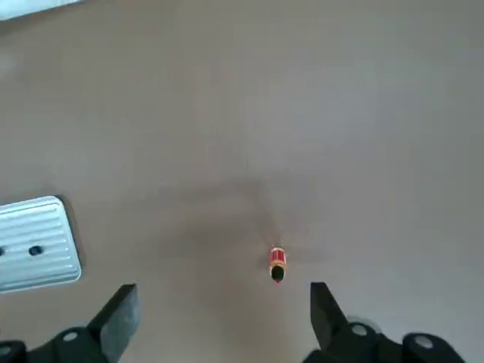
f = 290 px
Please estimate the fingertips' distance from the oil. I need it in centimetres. approx 38.3 cm
